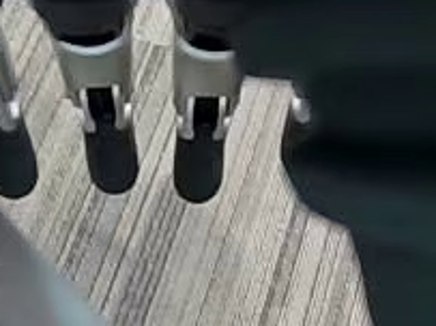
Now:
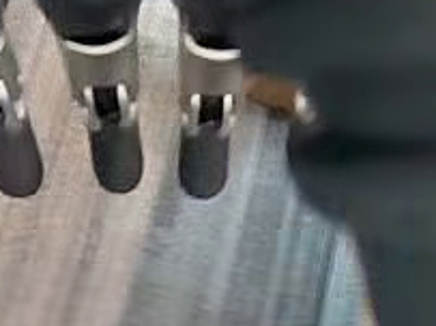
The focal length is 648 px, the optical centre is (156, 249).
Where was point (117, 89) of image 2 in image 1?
on the gripper
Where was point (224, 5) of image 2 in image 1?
on the gripper
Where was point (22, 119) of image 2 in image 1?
on the gripper
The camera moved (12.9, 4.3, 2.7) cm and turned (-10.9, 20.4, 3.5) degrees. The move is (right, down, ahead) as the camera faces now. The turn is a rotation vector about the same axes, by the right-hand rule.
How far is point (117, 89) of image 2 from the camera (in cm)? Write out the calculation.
Same point in image 1: it moves with the camera, so can't triangulate
Depth by eye ≈ 16.7 cm
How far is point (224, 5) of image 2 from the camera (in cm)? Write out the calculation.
Same point in image 1: it moves with the camera, so can't triangulate
Depth by eye ≈ 7.9 cm
